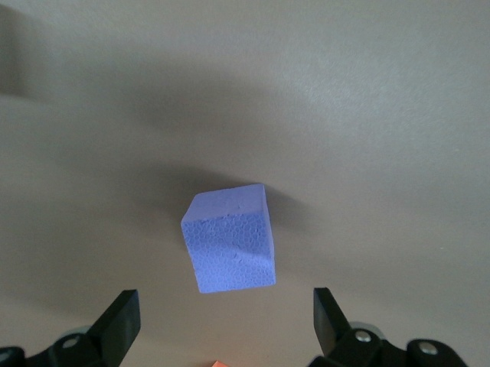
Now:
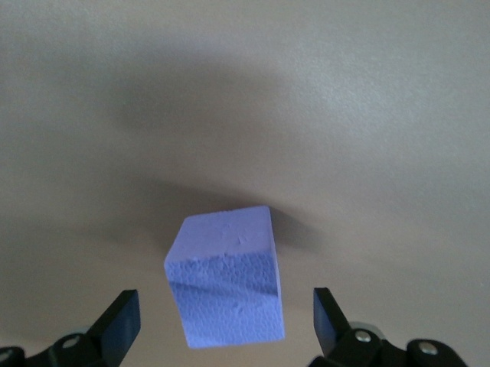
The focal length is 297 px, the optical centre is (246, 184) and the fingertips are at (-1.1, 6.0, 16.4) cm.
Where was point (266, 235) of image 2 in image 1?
[260, 201]
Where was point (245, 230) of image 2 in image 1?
[243, 199]
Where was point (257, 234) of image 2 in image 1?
[253, 201]
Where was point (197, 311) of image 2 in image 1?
[206, 261]
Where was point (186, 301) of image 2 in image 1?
[197, 253]
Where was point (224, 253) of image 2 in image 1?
[227, 214]
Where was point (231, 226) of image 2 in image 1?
[233, 198]
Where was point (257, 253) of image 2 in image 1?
[252, 213]
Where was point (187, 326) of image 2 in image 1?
[199, 274]
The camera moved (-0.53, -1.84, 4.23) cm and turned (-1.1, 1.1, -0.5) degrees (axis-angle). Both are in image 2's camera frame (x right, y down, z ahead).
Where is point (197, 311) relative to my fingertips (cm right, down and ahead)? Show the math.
In image 1: (206, 261)
Lens distortion: small
Without the rotation = (206, 261) rotated by (1.1, -1.1, 0.5) degrees = (200, 255)
Shift in y = 255 - 311 = -56 px
Pixels from centre = 255 - 184 = 71 px
Depth = (focal length * move down - pixels from centre * move ahead) / shift = (297 * (-1.84) - 71 * 4.23) / (-56) = (-546.48 - 300.33) / (-56) = -846.81 / (-56) = 15.1 cm
Right of the camera = (x - centre x) * depth / focal length = (197 - 246) * 15.1 / 297 = -2.5 cm
Down from the camera = (y - centre y) * depth / focal length = (311 - 184) * 15.1 / 297 = 6.5 cm
From the fingertips = (right, down, depth) - fingertips = (-2.5, 6.5, 15.1) - (-1.1, 6.0, 16.4) = (-1.4, 0.5, -1.3) cm
Would the fingertips close on that exact spot? yes
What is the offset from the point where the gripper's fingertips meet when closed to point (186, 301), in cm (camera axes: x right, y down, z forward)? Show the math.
In image 1: (197, 253)
Lens distortion: small
Without the rotation = (197, 253) rotated by (1.1, -1.1, 0.5) degrees = (191, 247)
Shift in y = 247 - 301 = -54 px
Pixels from centre = 247 - 184 = 63 px
Depth = (focal length * move down - pixels from centre * move ahead) / shift = (297 * (-1.84) - 63 * 4.23) / (-54) = (-546.48 - 266.49) / (-54) = -812.97 / (-54) = 15.1 cm
Right of the camera = (x - centre x) * depth / focal length = (186 - 246) * 15.1 / 297 = -3.1 cm
Down from the camera = (y - centre y) * depth / focal length = (301 - 184) * 15.1 / 297 = 5.9 cm
From the fingertips = (right, down, depth) - fingertips = (-3.1, 5.9, 15.1) - (-1.1, 6.0, 16.4) = (-2.0, -0.1, -1.3) cm
Would the fingertips close on that exact spot? maybe
